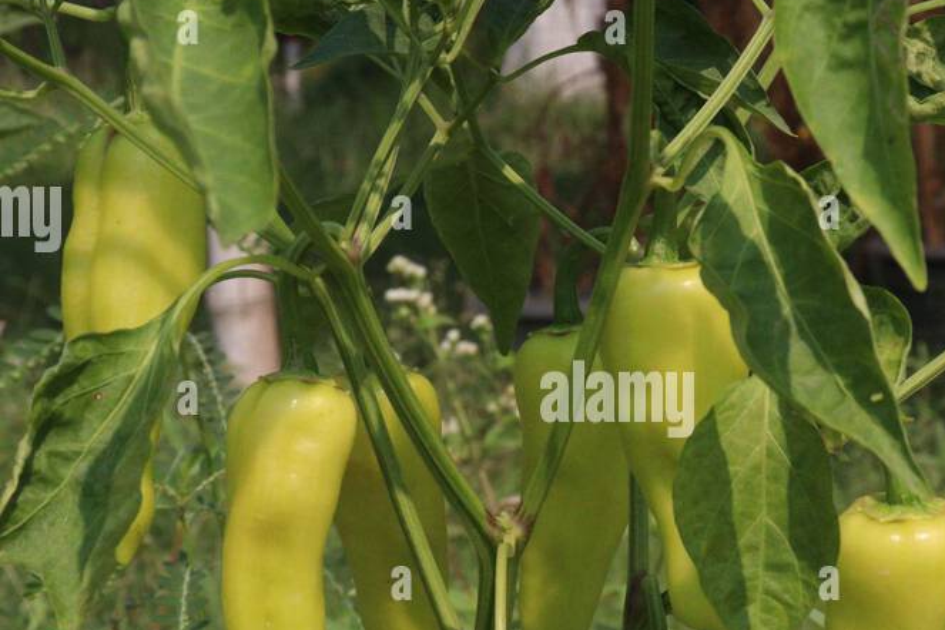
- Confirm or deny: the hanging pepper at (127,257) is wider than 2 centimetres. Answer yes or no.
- Yes
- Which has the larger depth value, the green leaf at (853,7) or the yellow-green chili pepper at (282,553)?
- The yellow-green chili pepper
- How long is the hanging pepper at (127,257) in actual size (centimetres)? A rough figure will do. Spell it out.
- Twelve centimetres
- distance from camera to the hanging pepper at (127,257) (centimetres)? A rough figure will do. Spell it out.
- Seventy-eight centimetres
